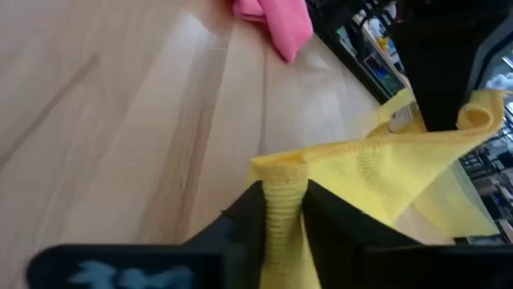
### Lateral offset direction of the cloth near 383,171 relative to the TCP: left or right? Return JSON.
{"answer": "right"}

### How far forward must the end effector still travel before its fingertips come level with the cloth near 383,171, in m? Return JSON.
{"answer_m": 0.026}

### After going 0.09m forward, am I still short of the pink towel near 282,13? Return JSON.
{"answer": true}

### How far to the side of the end effector does the pink towel lie, in m? Return JSON. Positive means right.
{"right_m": 0.013}

### In the wrist camera's image, what's the vertical gap between the pink towel and the gripper's pointing direction, in m? Return JSON. Count up as positive.
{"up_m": 0.086}

